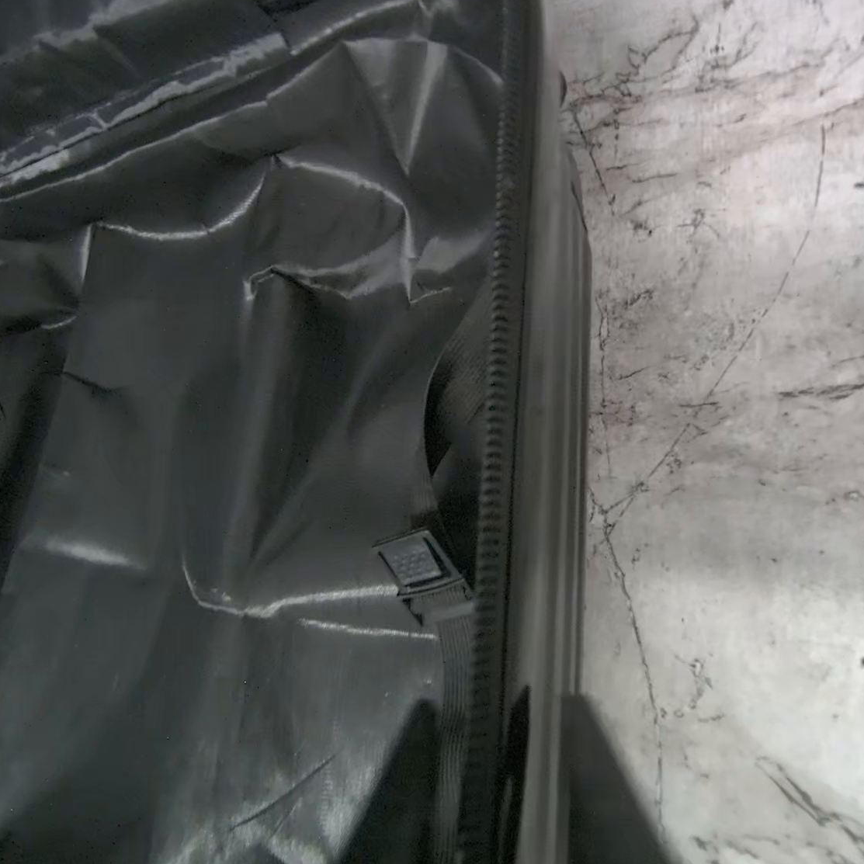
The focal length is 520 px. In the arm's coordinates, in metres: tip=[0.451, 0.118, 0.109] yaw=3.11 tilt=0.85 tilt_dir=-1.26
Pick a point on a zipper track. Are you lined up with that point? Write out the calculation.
Zipper track: pixel (481, 838)
Spot straight below the gripper: (505, 732)
Offset right in the image ≈ 0.008 m (measured in the arm's xy plane; from this camera angle, the point appears left of the landing spot)
Offset up in the image ≈ -0.006 m
Image right, in the arm's axes = (cos(yaw), sin(yaw)) = (cos(3.11), sin(3.11)) = (-1.000, 0.032)
Image up, in the arm's axes = (-sin(yaw), cos(yaw)) = (-0.032, -1.000)
Move = offset right × image right + offset up × image up = 0.008 × (-1.000, 0.032) + (-0.006) × (-0.032, -1.000) = (-0.008, 0.006) m
New position = tip + move = (0.451, 0.118) + (-0.008, 0.006) = (0.443, 0.124) m
Length of the move = √((-0.008)² + 0.006²) = 0.010 m
Lined up (within 0.02 m)? 0.010 < 0.02, so yes
